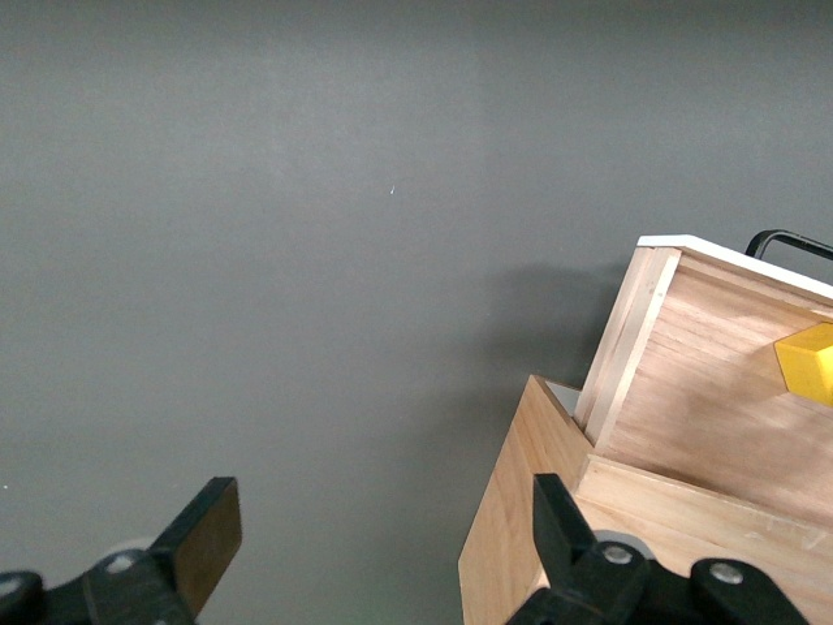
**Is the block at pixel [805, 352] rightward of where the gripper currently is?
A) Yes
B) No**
A)

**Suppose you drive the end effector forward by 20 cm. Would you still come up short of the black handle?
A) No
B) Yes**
B)

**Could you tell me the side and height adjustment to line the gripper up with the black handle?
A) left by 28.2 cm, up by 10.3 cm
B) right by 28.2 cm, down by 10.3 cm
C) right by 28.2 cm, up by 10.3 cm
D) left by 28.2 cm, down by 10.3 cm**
C)

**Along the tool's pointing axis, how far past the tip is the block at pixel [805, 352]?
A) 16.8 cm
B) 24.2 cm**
B)

